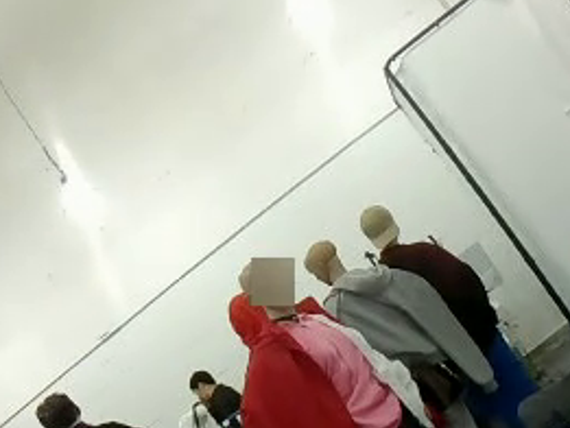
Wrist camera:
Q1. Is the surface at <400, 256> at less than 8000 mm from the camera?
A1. yep

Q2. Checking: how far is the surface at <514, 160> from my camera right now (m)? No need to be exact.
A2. 3.52 m

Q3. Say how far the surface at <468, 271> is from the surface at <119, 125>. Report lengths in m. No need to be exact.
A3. 3.50 m

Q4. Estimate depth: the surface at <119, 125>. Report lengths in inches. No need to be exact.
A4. 239 in

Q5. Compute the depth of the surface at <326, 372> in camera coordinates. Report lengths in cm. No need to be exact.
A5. 249 cm

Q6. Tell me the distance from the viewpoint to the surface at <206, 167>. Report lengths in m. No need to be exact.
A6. 5.99 m

